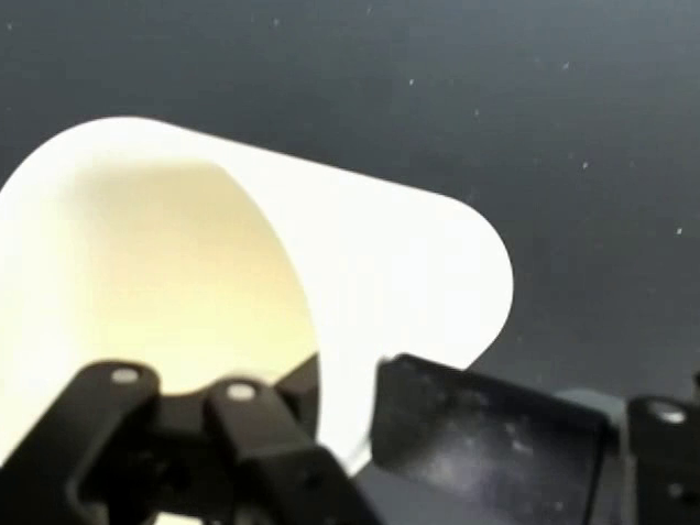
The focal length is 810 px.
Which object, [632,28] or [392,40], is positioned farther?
[632,28]

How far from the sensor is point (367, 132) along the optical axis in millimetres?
296

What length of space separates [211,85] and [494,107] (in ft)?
0.350

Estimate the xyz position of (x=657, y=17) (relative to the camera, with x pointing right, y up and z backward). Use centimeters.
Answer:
(11.2, 9.1, -32.3)

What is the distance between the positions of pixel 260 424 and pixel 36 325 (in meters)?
0.101

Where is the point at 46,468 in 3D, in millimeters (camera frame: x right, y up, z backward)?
(-39, -27, -100)

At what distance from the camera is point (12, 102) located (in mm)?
249

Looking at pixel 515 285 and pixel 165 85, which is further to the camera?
pixel 515 285

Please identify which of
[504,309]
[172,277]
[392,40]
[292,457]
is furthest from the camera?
[504,309]

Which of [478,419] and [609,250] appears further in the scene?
[609,250]

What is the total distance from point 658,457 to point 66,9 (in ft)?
0.704

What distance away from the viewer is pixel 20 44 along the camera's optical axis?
0.803 ft

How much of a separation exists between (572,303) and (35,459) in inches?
11.04

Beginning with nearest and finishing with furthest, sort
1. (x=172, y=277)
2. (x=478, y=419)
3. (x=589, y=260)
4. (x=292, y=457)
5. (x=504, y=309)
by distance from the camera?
(x=292, y=457) → (x=478, y=419) → (x=172, y=277) → (x=504, y=309) → (x=589, y=260)

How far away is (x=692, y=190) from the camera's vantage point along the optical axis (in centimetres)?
35.3

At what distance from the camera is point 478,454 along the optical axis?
144mm

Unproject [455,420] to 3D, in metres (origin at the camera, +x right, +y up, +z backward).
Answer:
(0.018, -0.028, -0.146)

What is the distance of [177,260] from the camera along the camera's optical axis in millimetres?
209

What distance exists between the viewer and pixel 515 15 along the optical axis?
11.92 inches

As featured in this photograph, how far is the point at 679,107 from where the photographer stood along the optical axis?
0.339 meters

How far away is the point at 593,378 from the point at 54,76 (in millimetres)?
253

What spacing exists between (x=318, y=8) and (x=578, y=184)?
12.7cm

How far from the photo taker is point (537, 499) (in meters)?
0.136
